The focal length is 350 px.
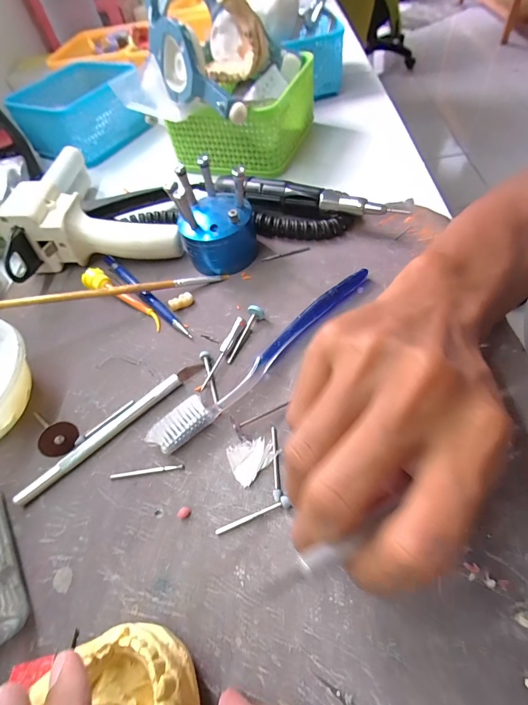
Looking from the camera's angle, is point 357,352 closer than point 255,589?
Yes

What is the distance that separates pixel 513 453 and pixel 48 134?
564 millimetres

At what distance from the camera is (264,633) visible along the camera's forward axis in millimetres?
151

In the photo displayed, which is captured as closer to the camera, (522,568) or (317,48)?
(522,568)

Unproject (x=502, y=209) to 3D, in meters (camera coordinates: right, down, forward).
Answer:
(0.158, -0.094, 0.237)

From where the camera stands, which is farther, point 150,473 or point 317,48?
point 317,48

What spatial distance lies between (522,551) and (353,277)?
0.18 meters

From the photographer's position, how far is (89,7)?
63.8 centimetres

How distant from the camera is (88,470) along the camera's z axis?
0.21 metres

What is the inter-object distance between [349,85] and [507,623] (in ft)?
1.79

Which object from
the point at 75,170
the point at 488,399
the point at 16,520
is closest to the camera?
the point at 488,399

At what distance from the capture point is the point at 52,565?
0.587ft

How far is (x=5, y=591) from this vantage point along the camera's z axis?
6.61 inches

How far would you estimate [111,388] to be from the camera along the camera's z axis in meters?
0.24

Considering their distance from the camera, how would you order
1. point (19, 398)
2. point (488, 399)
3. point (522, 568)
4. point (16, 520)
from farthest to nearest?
1. point (19, 398)
2. point (16, 520)
3. point (522, 568)
4. point (488, 399)

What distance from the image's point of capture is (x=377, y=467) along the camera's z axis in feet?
0.34

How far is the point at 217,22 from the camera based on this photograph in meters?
0.37

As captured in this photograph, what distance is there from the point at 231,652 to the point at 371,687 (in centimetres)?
5.9

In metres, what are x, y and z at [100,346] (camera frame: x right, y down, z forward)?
(-0.125, -0.004, 0.265)

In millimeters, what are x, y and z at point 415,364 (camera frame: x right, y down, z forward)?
(49, 4, 114)

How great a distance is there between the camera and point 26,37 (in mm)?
718

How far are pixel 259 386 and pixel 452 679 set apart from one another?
160 millimetres

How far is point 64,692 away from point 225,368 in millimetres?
168
